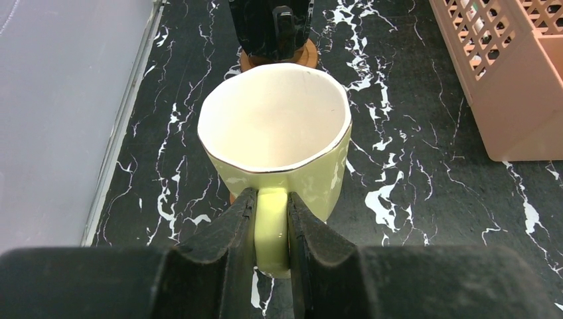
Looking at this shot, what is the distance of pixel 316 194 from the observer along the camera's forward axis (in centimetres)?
15.9

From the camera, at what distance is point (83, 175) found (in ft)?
0.995

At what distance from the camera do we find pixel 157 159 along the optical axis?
28.7 cm

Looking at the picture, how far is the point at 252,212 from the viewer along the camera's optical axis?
0.116 meters

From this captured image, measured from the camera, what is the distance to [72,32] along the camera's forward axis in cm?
28.9

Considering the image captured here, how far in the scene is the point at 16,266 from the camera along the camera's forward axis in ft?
0.108

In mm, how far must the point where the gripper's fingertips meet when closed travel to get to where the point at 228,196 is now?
124

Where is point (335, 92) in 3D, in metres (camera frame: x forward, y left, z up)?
(0.159, -0.033, 0.039)

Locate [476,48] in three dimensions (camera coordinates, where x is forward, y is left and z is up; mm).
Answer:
(285, -201, 115)

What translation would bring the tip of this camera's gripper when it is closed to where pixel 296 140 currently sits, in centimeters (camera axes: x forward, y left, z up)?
(3.4, -1.5, 3.2)

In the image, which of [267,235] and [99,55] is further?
[99,55]

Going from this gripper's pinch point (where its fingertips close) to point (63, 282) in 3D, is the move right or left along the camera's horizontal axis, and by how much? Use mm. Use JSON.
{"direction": "left", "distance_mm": 21}

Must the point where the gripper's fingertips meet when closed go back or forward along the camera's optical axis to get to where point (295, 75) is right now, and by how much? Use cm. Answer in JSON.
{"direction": "forward", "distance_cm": 2.2}

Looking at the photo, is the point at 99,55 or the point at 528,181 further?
the point at 99,55

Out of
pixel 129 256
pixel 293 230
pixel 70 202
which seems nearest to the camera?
pixel 129 256

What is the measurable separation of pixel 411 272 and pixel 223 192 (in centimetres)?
24.5

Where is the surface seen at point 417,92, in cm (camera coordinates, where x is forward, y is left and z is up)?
(30.7, -15.2, 7.5)

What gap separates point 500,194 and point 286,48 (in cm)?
23.3

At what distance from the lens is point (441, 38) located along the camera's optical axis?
1.120 ft

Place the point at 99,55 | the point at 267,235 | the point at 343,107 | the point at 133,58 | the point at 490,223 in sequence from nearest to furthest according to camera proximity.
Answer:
the point at 267,235 → the point at 343,107 → the point at 490,223 → the point at 99,55 → the point at 133,58

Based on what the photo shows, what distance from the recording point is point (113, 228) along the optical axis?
0.847 ft

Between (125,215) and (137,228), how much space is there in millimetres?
19

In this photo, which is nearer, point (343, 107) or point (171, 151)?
point (343, 107)

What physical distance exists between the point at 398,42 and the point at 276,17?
195 mm

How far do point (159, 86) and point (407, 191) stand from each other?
288mm

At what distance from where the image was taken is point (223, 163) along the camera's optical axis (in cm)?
13.8

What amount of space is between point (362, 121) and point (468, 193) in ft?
0.383
